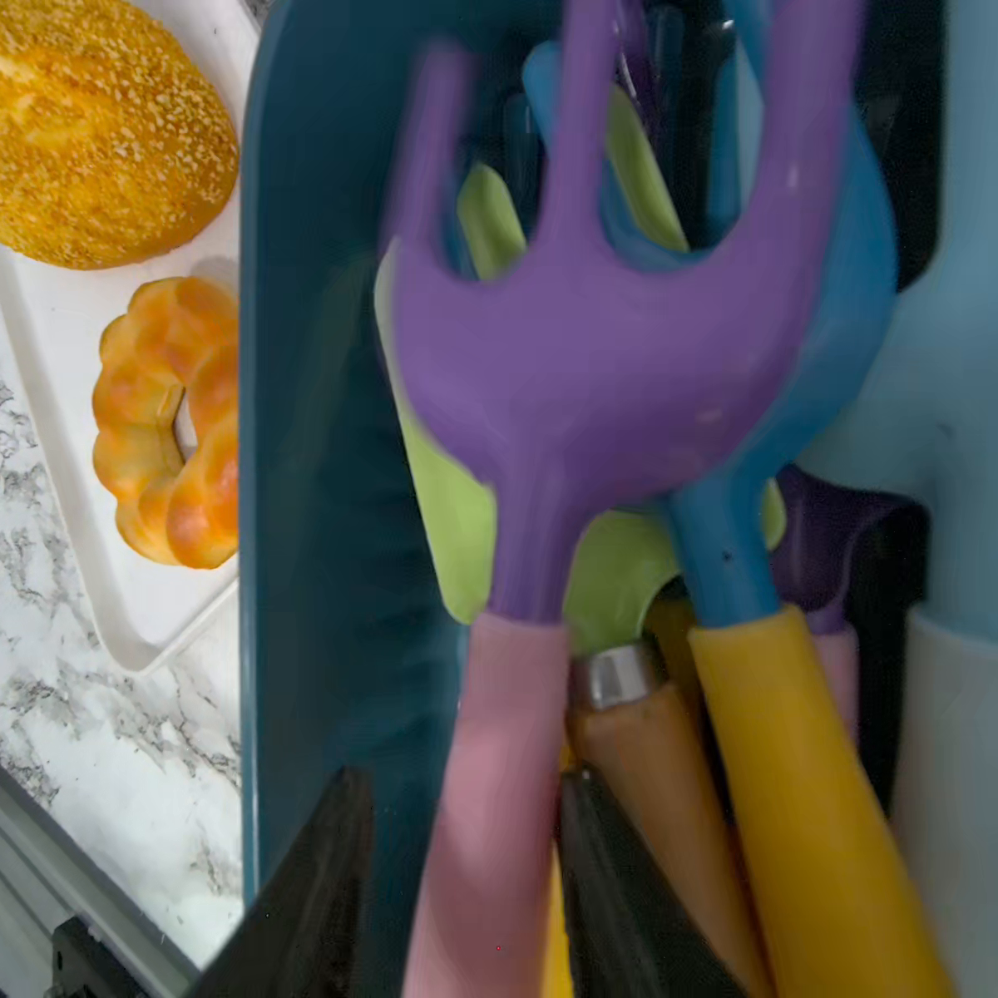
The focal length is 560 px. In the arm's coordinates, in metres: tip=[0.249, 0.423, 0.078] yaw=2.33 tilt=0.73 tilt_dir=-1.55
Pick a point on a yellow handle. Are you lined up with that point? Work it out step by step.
Yellow handle: at (802, 771)
Where the gripper would land if lowered straight down: (464, 802)
Error right in the picture ≈ 0.049 m
Error up in the picture ≈ 0.013 m
Picture right, in the arm's axes = (cos(yaw), sin(yaw)) = (cos(2.33), sin(2.33)) = (-0.688, 0.725)
Picture up, in the arm's axes = (-sin(yaw), cos(yaw)) = (-0.725, -0.688)
Move = error right * picture right + error up * picture up = 0.049 * (-0.688, 0.725) + 0.013 * (-0.725, -0.688) = (-0.043, 0.027) m
Target = tip + move = (0.249, 0.423) + (-0.043, 0.027) = (0.206, 0.450) m
Distance to move = sqrt((-0.043)^2 + 0.027^2) = 0.051 m
Lined up (within 0.02 m)? 0.051 >= 0.02, so no
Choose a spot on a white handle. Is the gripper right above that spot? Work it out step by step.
White handle: at (987, 783)
Where the gripper would land if lowered straight down: (464, 802)
Error right in the picture ≈ 0.070 m
Error up in the picture ≈ 0.012 m
Picture right, in the arm's axes = (cos(yaw), sin(yaw)) = (cos(2.33), sin(2.33)) = (-0.688, 0.725)
Picture up, in the arm's axes = (-sin(yaw), cos(yaw)) = (-0.725, -0.688)
Move = error right * picture right + error up * picture up = 0.070 * (-0.688, 0.725) + 0.012 * (-0.725, -0.688) = (-0.057, 0.042) m
Target = tip + move = (0.249, 0.423) + (-0.057, 0.042) = (0.192, 0.465) m
Distance to move = sqrt((-0.057)^2 + 0.042^2) = 0.071 m
Lined up (within 0.02 m)? 0.071 >= 0.02, so no
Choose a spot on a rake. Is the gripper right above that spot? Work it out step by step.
Rake: at (590, 372)
Where the gripper would land if lowered straight down: (464, 802)
Error right in the picture ≈ 0.024 m
Error up in the picture ≈ 0.064 m
Picture right, in the arm's axes = (cos(yaw), sin(yaw)) = (cos(2.33), sin(2.33)) = (-0.688, 0.725)
Picture up, in the arm's axes = (-sin(yaw), cos(yaw)) = (-0.725, -0.688)
Move = error right * picture right + error up * picture up = 0.024 * (-0.688, 0.725) + 0.064 * (-0.725, -0.688) = (-0.063, -0.027) m
Target = tip + move = (0.249, 0.423) + (-0.063, -0.027) = (0.186, 0.396) m
Distance to move = sqrt((-0.063)^2 + (-0.027)^2) = 0.069 m
Lined up (within 0.02 m)? 0.069 >= 0.02, so no
